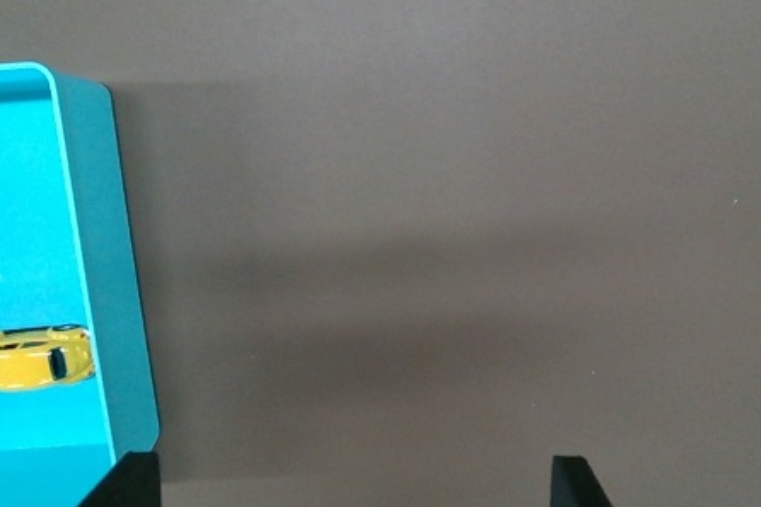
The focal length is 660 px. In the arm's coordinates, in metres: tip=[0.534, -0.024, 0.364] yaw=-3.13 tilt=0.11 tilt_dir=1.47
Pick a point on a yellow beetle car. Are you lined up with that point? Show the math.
Yellow beetle car: pixel (38, 355)
Spot straight below the gripper: (393, 204)
Offset right in the image ≈ -0.276 m
Offset up in the image ≈ -0.106 m
Image right, in the arm's axes = (cos(yaw), sin(yaw)) = (cos(-3.13), sin(-3.13)) = (-1.000, -0.012)
Image up, in the arm's axes = (-sin(yaw), cos(yaw)) = (0.012, -1.000)
Move = offset right × image right + offset up × image up = -0.276 × (-1.000, -0.012) + (-0.106) × (0.012, -1.000) = (0.275, 0.109) m
New position = tip + move = (0.534, -0.024) + (0.275, 0.109) = (0.809, 0.085) m
Distance to move = √(0.275² + 0.109²) = 0.296 m
Lined up (within 0.02 m)? 0.296 ≥ 0.02, so no
